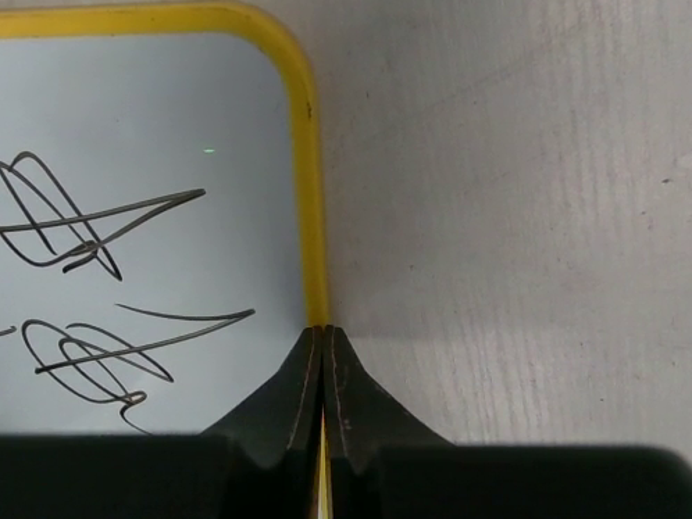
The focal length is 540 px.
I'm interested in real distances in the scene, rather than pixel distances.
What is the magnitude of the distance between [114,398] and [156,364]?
1.04 inches

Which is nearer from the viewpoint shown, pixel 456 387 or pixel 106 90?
pixel 106 90

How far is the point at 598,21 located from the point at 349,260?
0.241 feet

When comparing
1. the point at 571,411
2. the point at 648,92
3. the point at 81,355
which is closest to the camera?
the point at 648,92

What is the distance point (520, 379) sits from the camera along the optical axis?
0.483ft

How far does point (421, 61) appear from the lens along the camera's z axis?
0.12m

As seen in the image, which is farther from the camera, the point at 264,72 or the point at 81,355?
the point at 81,355

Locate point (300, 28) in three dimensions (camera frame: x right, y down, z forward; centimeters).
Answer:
(-1.0, -4.9, 11.6)

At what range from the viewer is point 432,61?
11.4 centimetres

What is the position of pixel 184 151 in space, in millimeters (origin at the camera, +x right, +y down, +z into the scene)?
(-40, -27, 133)

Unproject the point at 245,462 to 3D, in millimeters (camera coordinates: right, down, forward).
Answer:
(-8, 15, 40)

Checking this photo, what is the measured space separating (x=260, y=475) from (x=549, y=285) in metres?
0.11

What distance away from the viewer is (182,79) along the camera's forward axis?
0.12m

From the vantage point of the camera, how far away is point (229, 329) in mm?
157

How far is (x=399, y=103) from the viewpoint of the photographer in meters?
0.12

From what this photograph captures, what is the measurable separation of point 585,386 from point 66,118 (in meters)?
0.15

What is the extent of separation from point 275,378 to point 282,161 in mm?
52

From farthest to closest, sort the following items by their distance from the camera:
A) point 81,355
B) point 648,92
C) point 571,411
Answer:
point 81,355
point 571,411
point 648,92

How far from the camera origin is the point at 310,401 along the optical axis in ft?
0.32

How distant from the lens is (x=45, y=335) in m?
0.17

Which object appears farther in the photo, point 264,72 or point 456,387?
point 456,387

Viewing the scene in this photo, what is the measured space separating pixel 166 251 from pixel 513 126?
94 mm

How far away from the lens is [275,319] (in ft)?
0.50
